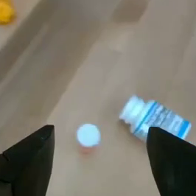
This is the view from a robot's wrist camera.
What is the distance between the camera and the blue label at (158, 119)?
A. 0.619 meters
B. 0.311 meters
B
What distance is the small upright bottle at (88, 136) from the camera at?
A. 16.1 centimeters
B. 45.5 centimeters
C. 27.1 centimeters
C
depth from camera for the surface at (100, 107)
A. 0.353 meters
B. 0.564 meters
A
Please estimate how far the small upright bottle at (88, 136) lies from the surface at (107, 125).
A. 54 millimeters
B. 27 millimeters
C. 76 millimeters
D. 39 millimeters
C
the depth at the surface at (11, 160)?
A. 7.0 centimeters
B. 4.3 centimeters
A
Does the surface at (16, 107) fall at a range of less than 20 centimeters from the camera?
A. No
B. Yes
A
